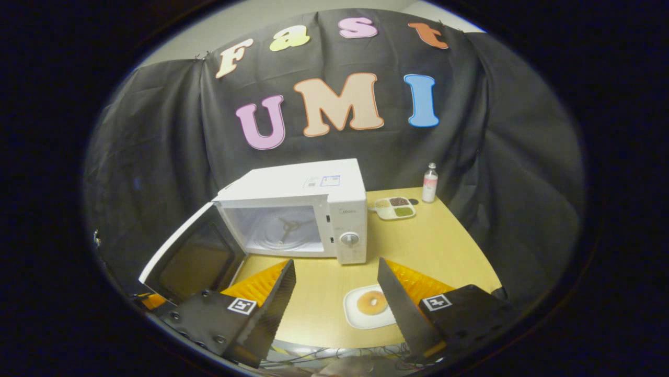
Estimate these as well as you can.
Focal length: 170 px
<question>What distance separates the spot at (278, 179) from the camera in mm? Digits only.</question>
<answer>467</answer>
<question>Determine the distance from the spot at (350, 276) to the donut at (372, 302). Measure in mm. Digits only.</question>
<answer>118</answer>
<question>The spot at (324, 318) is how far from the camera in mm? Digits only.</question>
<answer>276</answer>
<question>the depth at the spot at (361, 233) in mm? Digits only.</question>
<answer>365</answer>
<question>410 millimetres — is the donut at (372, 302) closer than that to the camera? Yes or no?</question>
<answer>yes</answer>
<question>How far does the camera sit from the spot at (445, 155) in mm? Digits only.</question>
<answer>682</answer>
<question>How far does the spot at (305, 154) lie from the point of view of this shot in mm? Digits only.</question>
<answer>758</answer>
